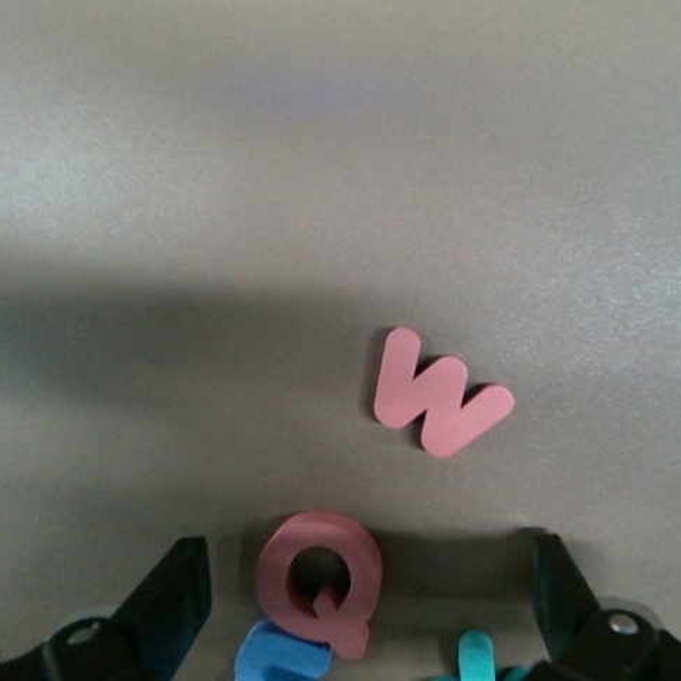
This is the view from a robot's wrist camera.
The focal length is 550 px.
Question: Knock the teal letter at pixel column 477, row 659 into the blue letter at pixel column 278, row 656: which way does the blue letter at pixel column 278, row 656 go on camera, left or right?
Answer: Left

Question: If a marble started at the teal letter at pixel column 477, row 659 and rolled straight toward the left edge of the photo, would it cross the photo's centre line?
Answer: Yes

